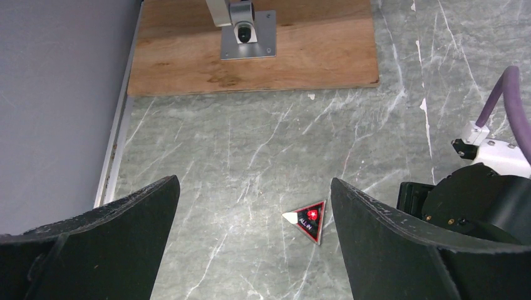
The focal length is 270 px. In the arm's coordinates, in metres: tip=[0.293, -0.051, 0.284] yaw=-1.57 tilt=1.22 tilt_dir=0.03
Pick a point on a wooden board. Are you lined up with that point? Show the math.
Wooden board: at (325, 59)
Going straight down, the gripper lands at: (276, 222)
Error right in the picture ≈ 0.086 m
Error up in the picture ≈ 0.268 m
Picture right, in the arm's axes = (cos(yaw), sin(yaw)) = (cos(-1.57), sin(-1.57)) = (0.001, -1.000)
Picture up, in the arm's axes = (-sin(yaw), cos(yaw)) = (1.000, 0.001)
Move = error right * picture right + error up * picture up = 0.086 * (0.001, -1.000) + 0.268 * (1.000, 0.001) = (0.268, -0.086) m
Goal = tip + move = (0.293, -0.051) + (0.268, -0.086) = (0.561, -0.137) m
Length of the move = sqrt(0.268^2 + (-0.086)^2) = 0.281 m
Lined up (within 0.02 m)? 0.281 >= 0.02, so no
